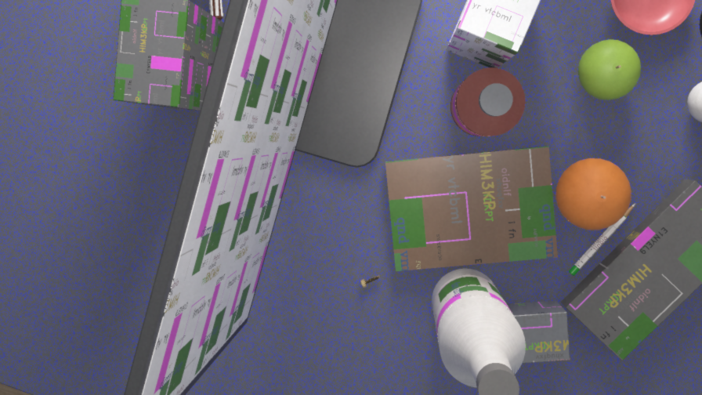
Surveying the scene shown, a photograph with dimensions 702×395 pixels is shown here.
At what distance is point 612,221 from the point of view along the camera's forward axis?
2.555ft

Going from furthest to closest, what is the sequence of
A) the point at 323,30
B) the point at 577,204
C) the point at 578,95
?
the point at 578,95 → the point at 577,204 → the point at 323,30

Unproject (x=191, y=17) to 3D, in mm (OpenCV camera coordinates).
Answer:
(-151, -170, 712)

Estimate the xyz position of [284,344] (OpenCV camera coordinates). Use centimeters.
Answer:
(-7.8, 17.1, 87.3)

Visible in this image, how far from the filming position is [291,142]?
732mm

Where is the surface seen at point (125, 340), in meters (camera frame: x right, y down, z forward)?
(-0.266, 0.169, 0.886)

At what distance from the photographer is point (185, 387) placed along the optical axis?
559 millimetres

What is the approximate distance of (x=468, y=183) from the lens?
82.7 cm

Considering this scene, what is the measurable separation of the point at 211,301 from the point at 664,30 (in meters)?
0.55

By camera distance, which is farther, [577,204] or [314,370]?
[314,370]

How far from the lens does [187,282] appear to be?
46.6 cm

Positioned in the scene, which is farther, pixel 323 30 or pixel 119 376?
pixel 119 376

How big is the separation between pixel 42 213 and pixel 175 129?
187 mm

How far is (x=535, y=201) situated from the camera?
823 mm

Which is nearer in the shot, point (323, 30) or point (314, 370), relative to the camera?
point (323, 30)

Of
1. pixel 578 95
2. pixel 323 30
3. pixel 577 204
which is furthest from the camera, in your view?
pixel 578 95

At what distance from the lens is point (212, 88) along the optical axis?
0.41 m

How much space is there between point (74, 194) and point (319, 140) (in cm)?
29.5

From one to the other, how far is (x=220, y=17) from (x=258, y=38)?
39.9 cm

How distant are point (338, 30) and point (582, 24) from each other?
267mm

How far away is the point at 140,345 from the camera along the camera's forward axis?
16.72 inches

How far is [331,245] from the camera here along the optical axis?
86.0 cm

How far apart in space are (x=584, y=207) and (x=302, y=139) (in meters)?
0.31
